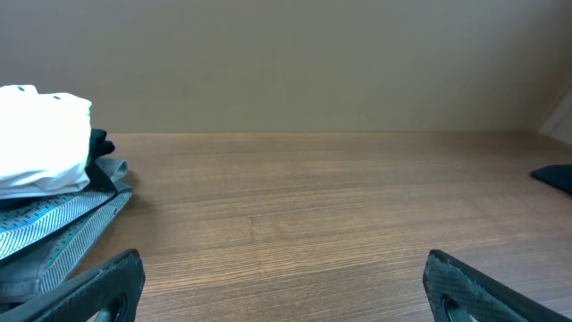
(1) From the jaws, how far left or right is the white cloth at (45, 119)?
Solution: left: 22.2 centimetres
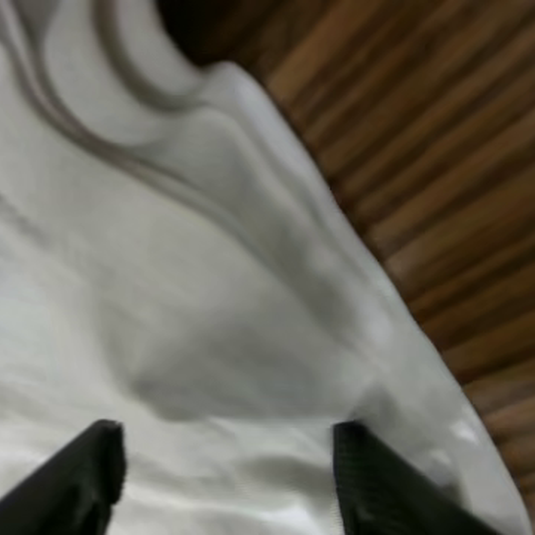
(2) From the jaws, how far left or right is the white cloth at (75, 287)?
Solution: left: 2.9 centimetres
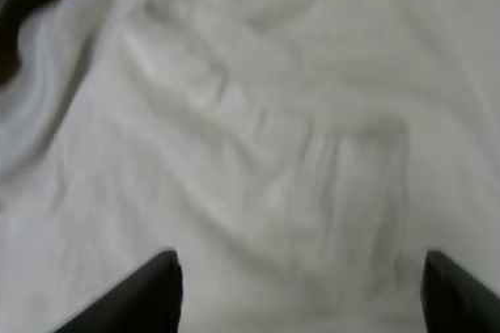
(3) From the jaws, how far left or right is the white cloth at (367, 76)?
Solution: right: 3.5 centimetres
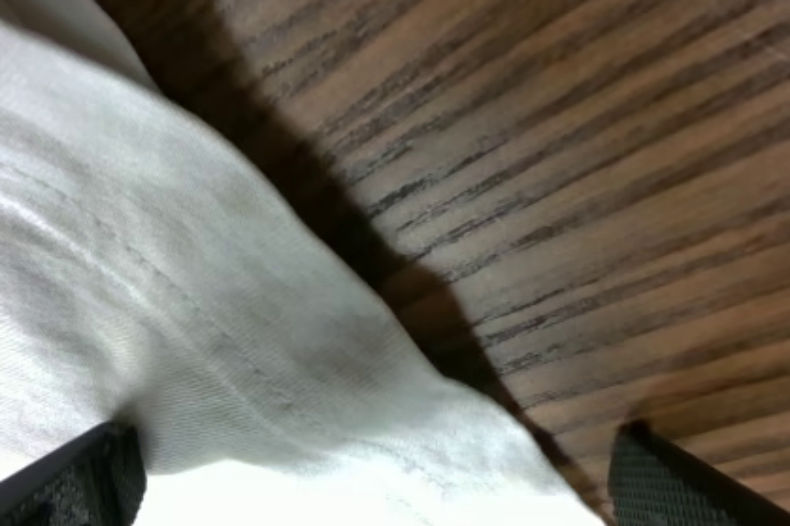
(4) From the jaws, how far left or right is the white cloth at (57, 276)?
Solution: left: 4.0 centimetres
